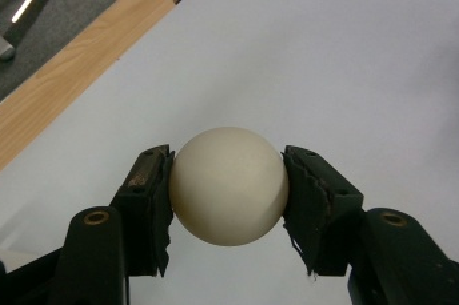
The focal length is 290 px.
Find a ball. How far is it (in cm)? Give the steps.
Pixel: (228, 183)
Edges: (170, 187), (287, 187)
Size in the image = 287 - 170 = 117 px
Real size: about 3.8 cm
Depth = focal length * real size / size in the image = 290 * 3.8 / 117 = 9.4 cm
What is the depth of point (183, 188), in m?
0.09
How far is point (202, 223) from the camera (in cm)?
8.9
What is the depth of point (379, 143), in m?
0.30
